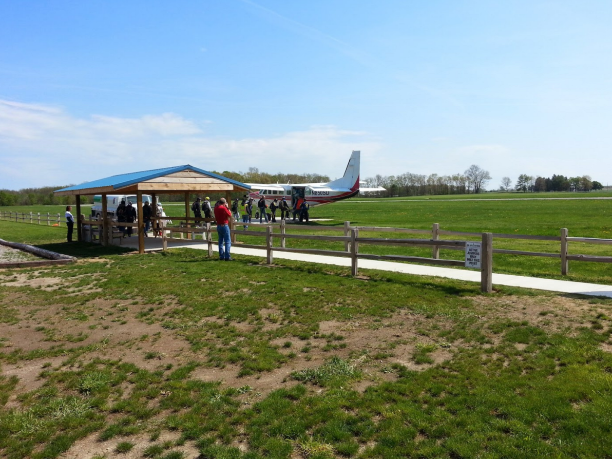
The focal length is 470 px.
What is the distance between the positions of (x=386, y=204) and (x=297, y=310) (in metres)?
58.0

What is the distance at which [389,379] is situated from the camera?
5.41m

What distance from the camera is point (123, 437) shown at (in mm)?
4369

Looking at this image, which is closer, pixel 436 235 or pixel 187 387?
pixel 187 387

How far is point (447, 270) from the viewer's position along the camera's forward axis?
1186 centimetres

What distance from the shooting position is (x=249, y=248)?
53.3 feet

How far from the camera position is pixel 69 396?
526 cm

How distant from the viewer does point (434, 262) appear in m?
10.3

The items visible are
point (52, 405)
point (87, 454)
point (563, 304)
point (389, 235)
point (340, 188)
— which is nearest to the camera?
point (87, 454)

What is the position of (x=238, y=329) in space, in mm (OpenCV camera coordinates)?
(-1091, 1614, 7518)

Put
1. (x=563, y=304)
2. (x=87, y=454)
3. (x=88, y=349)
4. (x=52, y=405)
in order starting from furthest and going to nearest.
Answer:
1. (x=563, y=304)
2. (x=88, y=349)
3. (x=52, y=405)
4. (x=87, y=454)

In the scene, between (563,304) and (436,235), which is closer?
(563,304)

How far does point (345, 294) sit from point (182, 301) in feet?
10.9

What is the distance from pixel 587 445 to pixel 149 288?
9145mm

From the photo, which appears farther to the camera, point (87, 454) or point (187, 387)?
point (187, 387)

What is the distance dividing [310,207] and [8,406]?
122 feet

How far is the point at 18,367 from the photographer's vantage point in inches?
243

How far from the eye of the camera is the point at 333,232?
910 inches

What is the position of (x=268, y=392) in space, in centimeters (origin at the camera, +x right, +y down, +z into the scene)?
(-42, 182, 519)

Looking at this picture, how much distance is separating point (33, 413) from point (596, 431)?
541cm

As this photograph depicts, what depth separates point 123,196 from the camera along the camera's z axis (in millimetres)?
31409

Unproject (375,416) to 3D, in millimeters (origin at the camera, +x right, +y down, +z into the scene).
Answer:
(681, 1831, 4551)

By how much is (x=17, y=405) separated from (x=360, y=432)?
3723 mm
